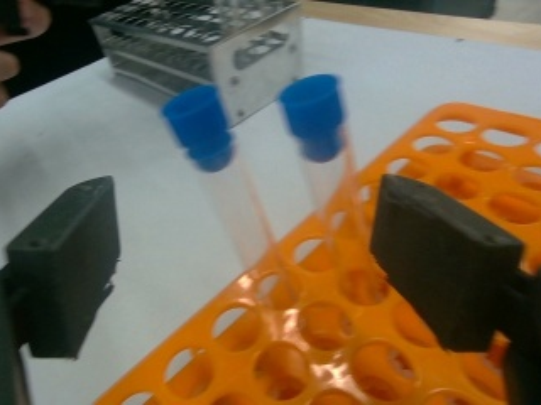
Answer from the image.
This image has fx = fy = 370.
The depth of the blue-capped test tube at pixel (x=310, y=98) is 4 inches.
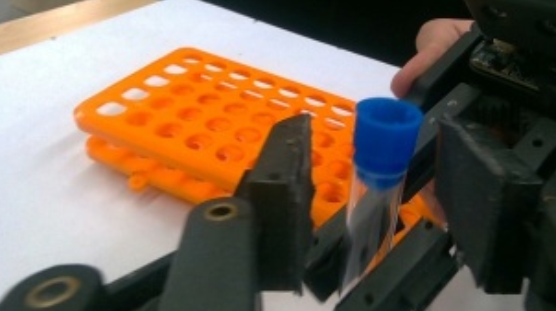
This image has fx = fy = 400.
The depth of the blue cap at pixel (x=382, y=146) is 4 inches.
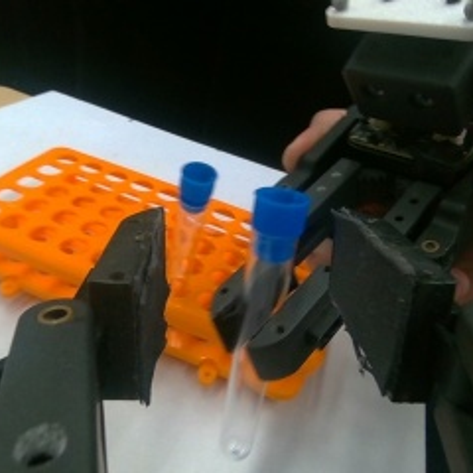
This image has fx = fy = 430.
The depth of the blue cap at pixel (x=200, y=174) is 7 inches.
